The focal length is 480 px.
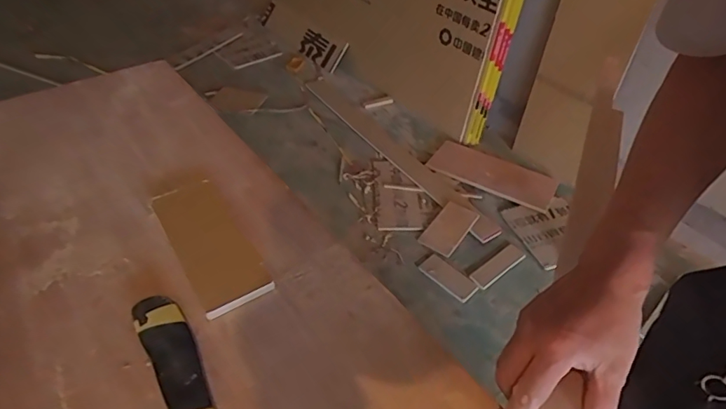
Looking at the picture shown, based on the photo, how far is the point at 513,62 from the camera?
1.676 m

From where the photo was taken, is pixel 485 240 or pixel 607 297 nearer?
pixel 607 297

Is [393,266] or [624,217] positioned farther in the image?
[393,266]

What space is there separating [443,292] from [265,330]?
98.2 cm

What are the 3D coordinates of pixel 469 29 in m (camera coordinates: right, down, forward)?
(0.378, -0.619, 1.673)

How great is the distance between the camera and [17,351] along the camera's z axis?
43.6 centimetres

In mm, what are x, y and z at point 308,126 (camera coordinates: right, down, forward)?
(-209, -305, 1885)

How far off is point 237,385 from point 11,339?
20.6cm

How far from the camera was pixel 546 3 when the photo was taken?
5.079 ft

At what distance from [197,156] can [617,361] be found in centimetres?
50.2

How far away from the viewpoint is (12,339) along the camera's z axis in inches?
17.44

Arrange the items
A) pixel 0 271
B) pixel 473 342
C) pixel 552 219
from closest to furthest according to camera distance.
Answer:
pixel 0 271 < pixel 473 342 < pixel 552 219

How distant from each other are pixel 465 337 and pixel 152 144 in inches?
37.76

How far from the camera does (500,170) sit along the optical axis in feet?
5.667

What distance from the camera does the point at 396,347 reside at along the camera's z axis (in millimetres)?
454

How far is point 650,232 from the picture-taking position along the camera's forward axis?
1.286 feet

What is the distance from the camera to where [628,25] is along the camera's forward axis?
1.340m

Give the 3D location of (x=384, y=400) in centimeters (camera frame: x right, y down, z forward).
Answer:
(1.9, 16.5, 41.9)

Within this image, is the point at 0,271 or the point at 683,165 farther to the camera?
the point at 0,271

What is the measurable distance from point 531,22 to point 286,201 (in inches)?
53.36

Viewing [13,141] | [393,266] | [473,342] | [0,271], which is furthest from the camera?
[393,266]

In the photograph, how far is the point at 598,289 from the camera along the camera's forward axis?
0.387m

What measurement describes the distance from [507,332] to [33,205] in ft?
3.642
